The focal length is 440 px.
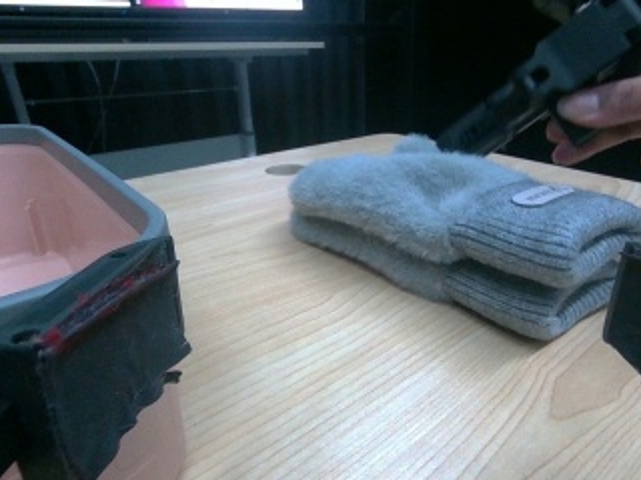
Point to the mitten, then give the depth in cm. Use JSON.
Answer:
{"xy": [459, 219], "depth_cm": 22.5}

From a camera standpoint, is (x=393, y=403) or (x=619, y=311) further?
(x=393, y=403)

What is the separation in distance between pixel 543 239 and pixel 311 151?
462mm

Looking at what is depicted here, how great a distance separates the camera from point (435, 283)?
0.795 ft

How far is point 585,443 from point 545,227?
0.089 metres

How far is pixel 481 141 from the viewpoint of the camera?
0.258 meters

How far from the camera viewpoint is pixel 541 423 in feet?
0.535

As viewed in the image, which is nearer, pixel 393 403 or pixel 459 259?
pixel 393 403

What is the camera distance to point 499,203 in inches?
8.49

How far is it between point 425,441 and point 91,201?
17.2cm

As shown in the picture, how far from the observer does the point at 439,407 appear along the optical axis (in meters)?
0.174

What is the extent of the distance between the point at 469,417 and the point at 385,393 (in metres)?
0.035

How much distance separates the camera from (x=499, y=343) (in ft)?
0.687

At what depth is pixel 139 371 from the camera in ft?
0.244

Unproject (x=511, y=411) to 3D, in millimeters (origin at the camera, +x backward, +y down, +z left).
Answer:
(-170, 69, -77)

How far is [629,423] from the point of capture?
0.523ft

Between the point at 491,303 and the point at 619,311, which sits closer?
the point at 619,311

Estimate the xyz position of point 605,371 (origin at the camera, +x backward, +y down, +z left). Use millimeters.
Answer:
(-186, 59, -129)
